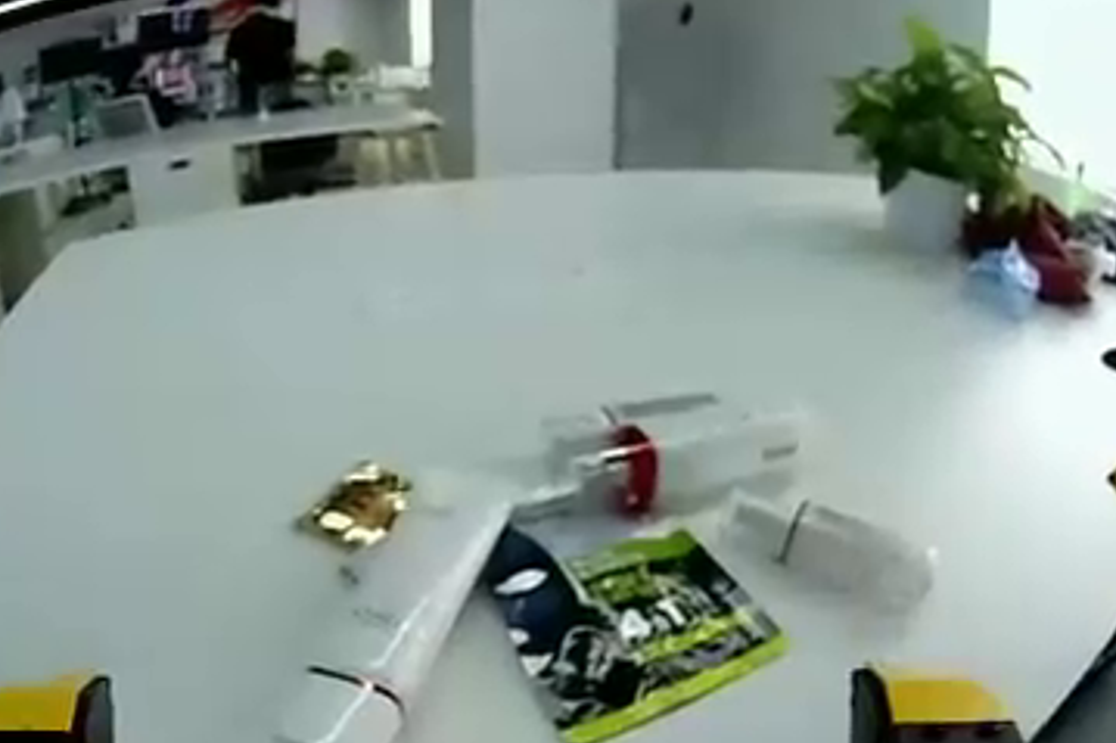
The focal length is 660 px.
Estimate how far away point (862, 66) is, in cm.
205.8
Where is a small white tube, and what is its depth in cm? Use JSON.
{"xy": [374, 660], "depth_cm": 24.3}
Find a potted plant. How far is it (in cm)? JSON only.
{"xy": [940, 125], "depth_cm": 70.9}
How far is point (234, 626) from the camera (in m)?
0.293
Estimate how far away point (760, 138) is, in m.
2.680
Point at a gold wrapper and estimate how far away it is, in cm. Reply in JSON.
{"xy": [359, 508], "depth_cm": 36.9}
